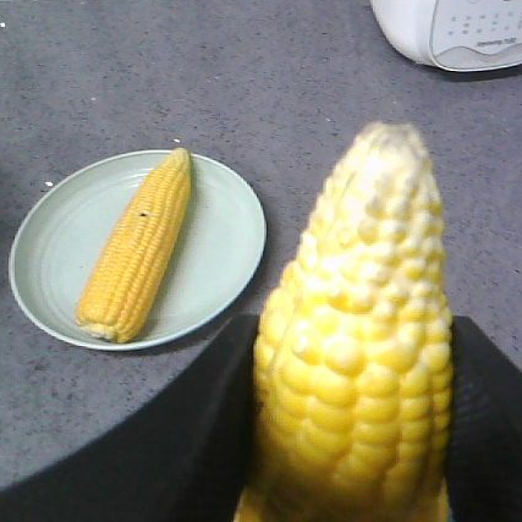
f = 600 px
How wide should I open the fingers to get around the corn cob at pixel column 117, row 296 (inches)?

about 1.8 inches

Camera distance of the white appliance at pixel column 463, row 3 (inches)?

about 23.6 inches

